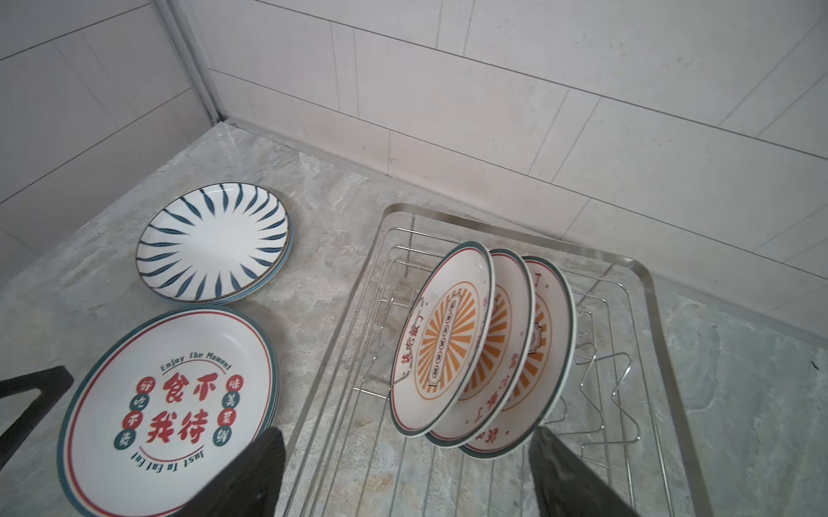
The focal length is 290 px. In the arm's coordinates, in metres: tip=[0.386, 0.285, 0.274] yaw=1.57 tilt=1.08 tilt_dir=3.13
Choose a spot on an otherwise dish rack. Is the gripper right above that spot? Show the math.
Otherwise dish rack: pixel (358, 469)
Going straight down, the gripper lands at: (388, 481)
Offset right in the picture ≈ -0.032 m
Offset up in the picture ≈ 0.010 m
Picture right, in the arm's axes = (cos(yaw), sin(yaw)) = (cos(1.57), sin(1.57)) = (0.001, 1.000)
Picture up, in the arm's axes = (-sin(yaw), cos(yaw)) = (-1.000, 0.001)
Move = offset right × picture right + offset up × picture up = -0.032 × (0.001, 1.000) + 0.010 × (-1.000, 0.001) = (-0.010, -0.032) m
Goal = tip + move = (0.386, 0.285) + (-0.010, -0.032) = (0.376, 0.253) m
Length of the move = √((-0.010)² + (-0.032)²) = 0.034 m
Lined up (within 0.02 m)? 0.034 ≥ 0.02, so no
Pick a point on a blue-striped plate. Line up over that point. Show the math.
Blue-striped plate: pixel (214, 244)
Going straight down, the gripper lands at: (388, 481)
Offset right in the picture ≈ -0.258 m
Offset up in the picture ≈ 0.271 m
Picture right, in the arm's axes = (cos(yaw), sin(yaw)) = (cos(1.57), sin(1.57)) = (0.001, 1.000)
Picture up, in the arm's axes = (-sin(yaw), cos(yaw)) = (-1.000, 0.001)
Move = offset right × picture right + offset up × picture up = -0.258 × (0.001, 1.000) + 0.271 × (-1.000, 0.001) = (-0.271, -0.258) m
Goal = tip + move = (0.386, 0.285) + (-0.271, -0.258) = (0.115, 0.027) m
Length of the move = √((-0.271)² + (-0.258)²) = 0.374 m
Lined up before the move (within 0.02 m)? 0.374 ≥ 0.02, so no
